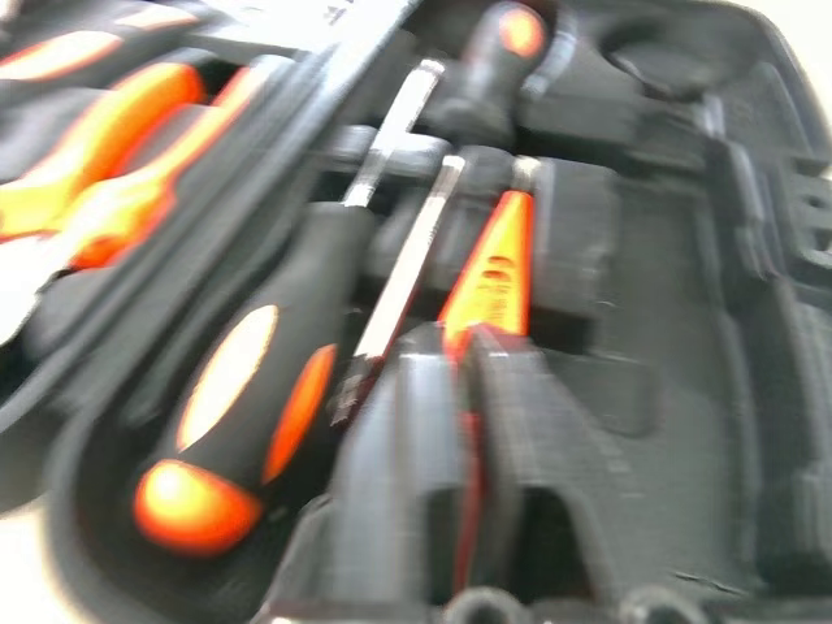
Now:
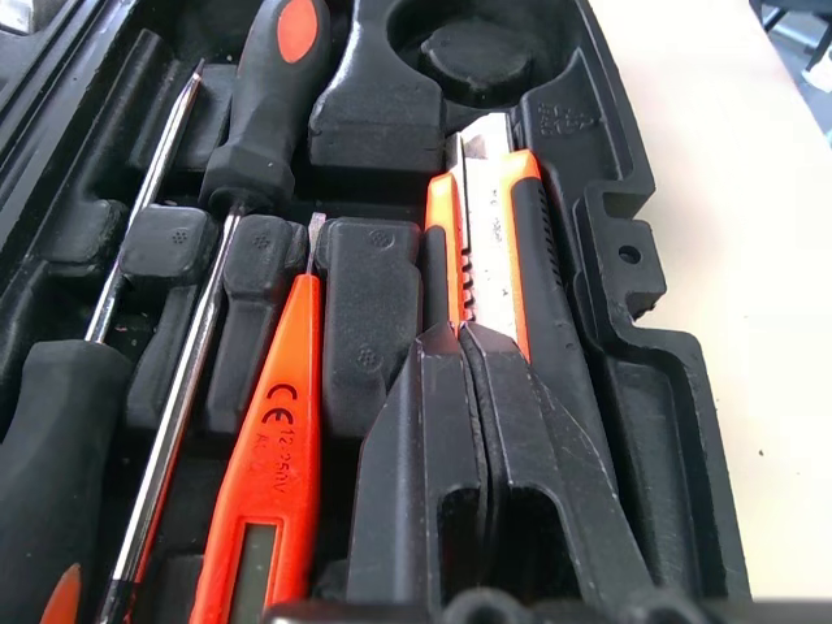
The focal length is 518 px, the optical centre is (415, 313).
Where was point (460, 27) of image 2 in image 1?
[653, 48]
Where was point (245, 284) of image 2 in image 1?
[471, 189]
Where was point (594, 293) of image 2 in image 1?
[779, 228]
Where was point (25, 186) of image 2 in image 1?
[320, 104]
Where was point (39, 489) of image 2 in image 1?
[317, 287]
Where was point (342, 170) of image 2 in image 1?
[547, 134]
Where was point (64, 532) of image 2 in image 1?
[330, 319]
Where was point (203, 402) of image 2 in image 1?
[432, 264]
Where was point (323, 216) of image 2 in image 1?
[533, 159]
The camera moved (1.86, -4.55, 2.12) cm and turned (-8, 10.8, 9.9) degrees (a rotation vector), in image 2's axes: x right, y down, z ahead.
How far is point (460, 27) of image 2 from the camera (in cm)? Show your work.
Match in image 1: (653, 48)
Lens distortion: small
Corrected for the turn = (653, 48) rotated by (8, -10.8, -9.9) degrees = (503, -62)
Shift in y = -62 - 27 = -89 px
Pixels from centre = -62 - 313 = -375 px
Depth = (focal length * move down - pixels from centre * move ahead) / shift = (518 * (-4.55) - (-375) * 2.12) / (-89) = (-2356.9 - (-795)) / (-89) = -1561.9 / (-89) = 17.5 cm
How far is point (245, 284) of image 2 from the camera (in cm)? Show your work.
Match in image 1: (471, 189)
Lens distortion: small
Corrected for the turn = (471, 189) rotated by (8, -10.8, -9.9) degrees = (344, 110)
Shift in y = 110 - 284 = -174 px
Pixels from centre = 110 - 313 = -203 px
Depth = (focal length * move down - pixels from centre * move ahead) / shift = (518 * (-4.55) - (-203) * 2.12) / (-174) = (-2356.9 - (-430.36)) / (-174) = -1926.54 / (-174) = 11.1 cm
